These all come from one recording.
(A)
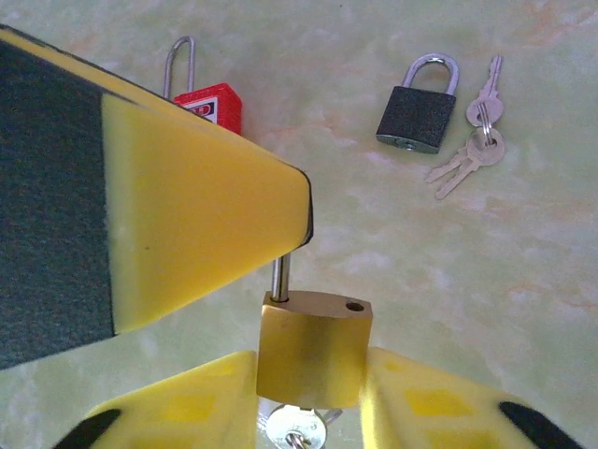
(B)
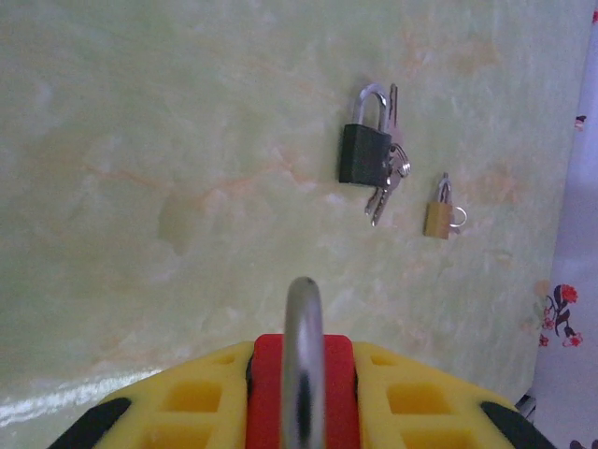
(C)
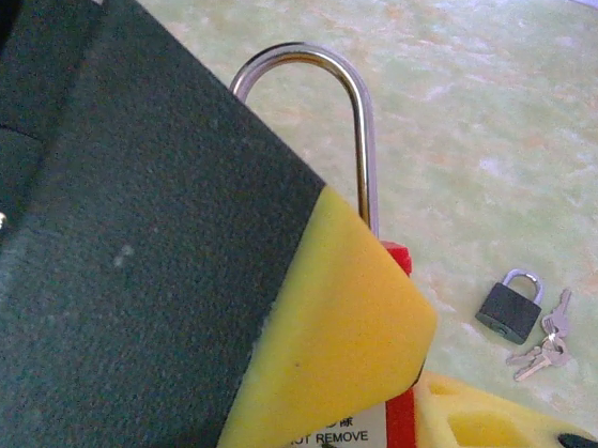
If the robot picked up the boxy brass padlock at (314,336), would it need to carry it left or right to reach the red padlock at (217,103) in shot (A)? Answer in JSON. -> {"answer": "left"}
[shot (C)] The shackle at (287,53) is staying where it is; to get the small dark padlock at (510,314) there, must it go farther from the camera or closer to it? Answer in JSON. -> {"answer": "closer"}
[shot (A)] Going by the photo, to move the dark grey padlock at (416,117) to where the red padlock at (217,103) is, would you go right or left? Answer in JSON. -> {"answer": "left"}
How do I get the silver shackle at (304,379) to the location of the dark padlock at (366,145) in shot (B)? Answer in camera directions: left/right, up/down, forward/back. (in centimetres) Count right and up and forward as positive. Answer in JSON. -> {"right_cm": 3.2, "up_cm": 6.1, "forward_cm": 11.9}
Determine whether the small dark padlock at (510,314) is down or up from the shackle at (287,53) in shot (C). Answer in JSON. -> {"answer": "down"}
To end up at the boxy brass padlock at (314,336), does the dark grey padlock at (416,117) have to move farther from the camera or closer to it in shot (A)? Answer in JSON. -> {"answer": "closer"}
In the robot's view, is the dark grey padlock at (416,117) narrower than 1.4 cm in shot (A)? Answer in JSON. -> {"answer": false}
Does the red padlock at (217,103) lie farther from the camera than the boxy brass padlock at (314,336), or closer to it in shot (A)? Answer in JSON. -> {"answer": "farther"}
